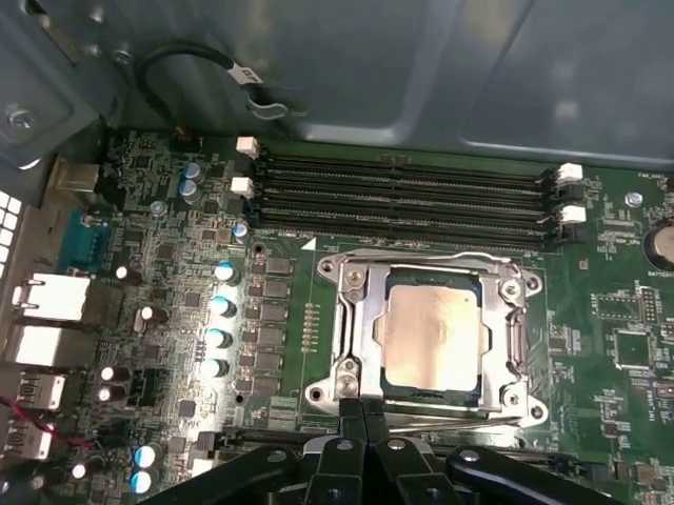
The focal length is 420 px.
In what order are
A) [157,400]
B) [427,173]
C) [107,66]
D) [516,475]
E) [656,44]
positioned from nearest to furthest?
[516,475] → [656,44] → [107,66] → [157,400] → [427,173]

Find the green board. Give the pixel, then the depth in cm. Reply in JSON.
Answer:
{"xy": [169, 263], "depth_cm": 19.0}

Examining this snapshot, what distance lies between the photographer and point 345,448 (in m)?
0.11

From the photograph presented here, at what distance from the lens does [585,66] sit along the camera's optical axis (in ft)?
0.48

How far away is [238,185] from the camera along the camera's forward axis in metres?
0.18

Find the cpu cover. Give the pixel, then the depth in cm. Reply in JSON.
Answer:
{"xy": [352, 316], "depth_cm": 18.1}

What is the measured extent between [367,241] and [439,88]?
71 mm

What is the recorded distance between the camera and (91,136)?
0.19 meters

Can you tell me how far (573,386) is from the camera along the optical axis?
0.18 meters

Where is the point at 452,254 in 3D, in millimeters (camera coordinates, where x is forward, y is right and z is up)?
(192, 54, 1)

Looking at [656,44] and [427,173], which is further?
[427,173]

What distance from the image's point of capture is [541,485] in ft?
0.30

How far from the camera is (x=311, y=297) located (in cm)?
18.7

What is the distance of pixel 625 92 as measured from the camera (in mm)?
157

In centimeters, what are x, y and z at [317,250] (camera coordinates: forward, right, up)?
(19.3, -0.8, 0.3)

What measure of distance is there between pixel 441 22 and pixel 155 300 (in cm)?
15.8

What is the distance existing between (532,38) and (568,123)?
5.7 cm

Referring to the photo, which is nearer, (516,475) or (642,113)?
(516,475)
